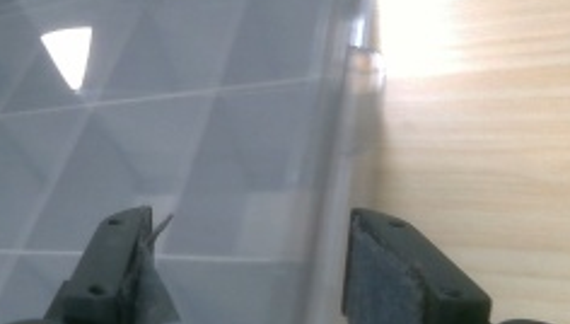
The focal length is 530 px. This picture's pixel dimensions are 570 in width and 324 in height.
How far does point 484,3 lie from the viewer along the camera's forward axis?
316mm

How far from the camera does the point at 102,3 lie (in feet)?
0.886

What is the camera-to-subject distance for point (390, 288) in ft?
0.283

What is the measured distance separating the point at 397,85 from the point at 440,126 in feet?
0.122

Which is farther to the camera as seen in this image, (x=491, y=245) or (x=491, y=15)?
(x=491, y=15)

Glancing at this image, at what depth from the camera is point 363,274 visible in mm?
96

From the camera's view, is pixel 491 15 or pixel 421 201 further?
pixel 491 15

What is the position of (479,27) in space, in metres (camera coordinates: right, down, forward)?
(0.100, -0.070, 0.304)

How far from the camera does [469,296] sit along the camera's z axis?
0.247 ft

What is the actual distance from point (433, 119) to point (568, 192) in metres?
0.067

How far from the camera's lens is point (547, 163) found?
0.781 ft

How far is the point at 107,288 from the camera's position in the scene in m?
0.068

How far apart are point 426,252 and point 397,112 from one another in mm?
196

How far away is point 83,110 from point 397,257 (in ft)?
0.589

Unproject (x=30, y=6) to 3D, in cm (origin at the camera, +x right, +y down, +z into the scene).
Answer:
(-14.4, -8.9, 28.7)

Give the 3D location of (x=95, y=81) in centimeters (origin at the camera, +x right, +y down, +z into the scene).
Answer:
(-8.7, -3.8, 23.6)

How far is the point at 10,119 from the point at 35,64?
3.7 cm

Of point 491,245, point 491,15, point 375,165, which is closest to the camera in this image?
point 491,245

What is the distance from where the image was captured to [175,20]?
247 mm

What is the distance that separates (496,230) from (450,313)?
160mm

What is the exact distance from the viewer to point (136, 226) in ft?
0.285

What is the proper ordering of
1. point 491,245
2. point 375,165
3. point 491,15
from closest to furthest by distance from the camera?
1. point 491,245
2. point 375,165
3. point 491,15
